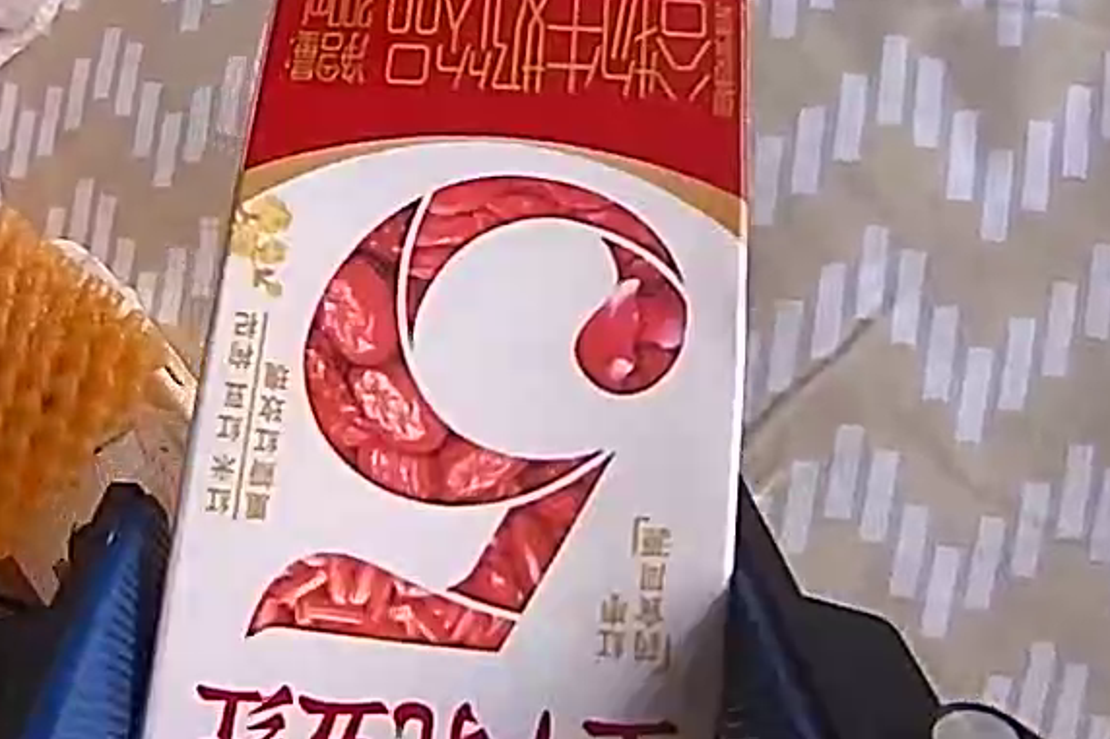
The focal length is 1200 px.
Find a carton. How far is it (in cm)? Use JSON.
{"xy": [433, 683], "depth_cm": 10.0}
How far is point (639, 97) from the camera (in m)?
0.12
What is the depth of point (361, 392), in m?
0.11
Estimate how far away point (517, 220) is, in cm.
11.6
